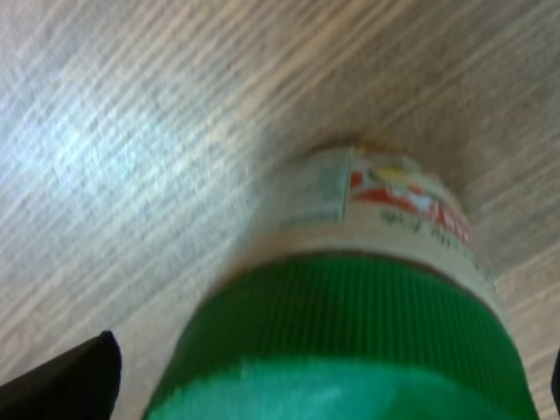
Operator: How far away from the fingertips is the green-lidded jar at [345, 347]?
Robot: About 3.7 centimeters.
